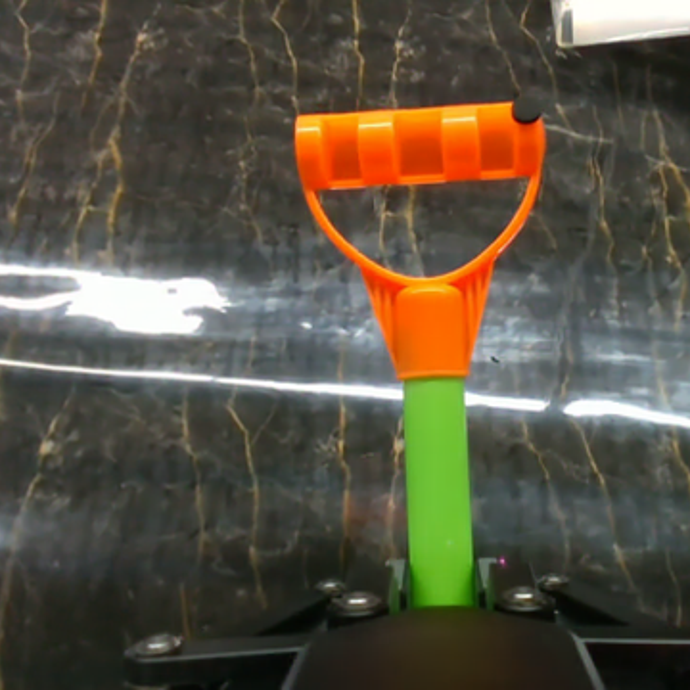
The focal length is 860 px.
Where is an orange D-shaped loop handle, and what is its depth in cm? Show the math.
Pixel: (460, 142)
Opposite edges: (418, 110), (435, 376)
Size in pixels = √((435 − 418)² + (376 − 110)²) = 267 px
Physical size ≈ 5.4 cm
Distance = focal length × physical size ÷ size in pixels = 860 × 5.4 ÷ 267 = 17.4 cm
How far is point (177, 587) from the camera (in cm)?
33.6
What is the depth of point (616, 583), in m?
0.35
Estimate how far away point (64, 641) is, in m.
0.32
